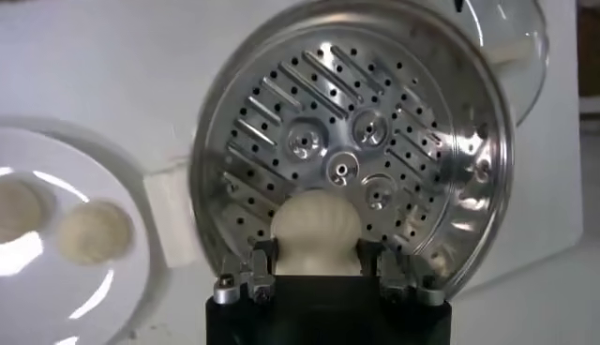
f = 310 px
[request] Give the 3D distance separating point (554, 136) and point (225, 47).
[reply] 23.5 inches
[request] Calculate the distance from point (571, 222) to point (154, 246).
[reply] 30.3 inches
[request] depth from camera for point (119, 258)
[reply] 15.7 inches
